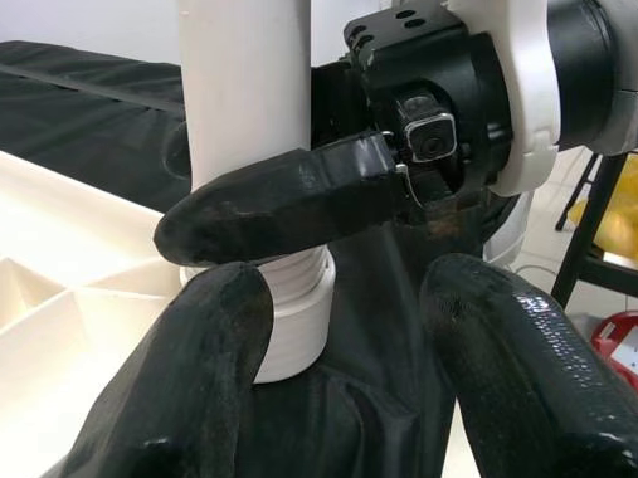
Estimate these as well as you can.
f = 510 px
quick q: the surface at (506, 126) under 30 cm from the cam? Yes.
How far away from the viewer does the surface at (317, 172) sit (cm)? Somewhere near 12.4 cm.
From this vantage point, how far off is the surface at (380, 138) (cm)? Its depth is about 12.8 cm.
Depth check: which is nearer the camera, the surface at (618, 261) or the surface at (79, 238)? That's the surface at (79, 238).
how far apart the surface at (380, 138) and the surface at (317, 172)
Report lengths in cm. They're about 1.8 cm apart.
Please estimate how far the surface at (618, 261) lies from the surface at (79, 238). Report lengths in cm. Somewhere around 89.1 cm.
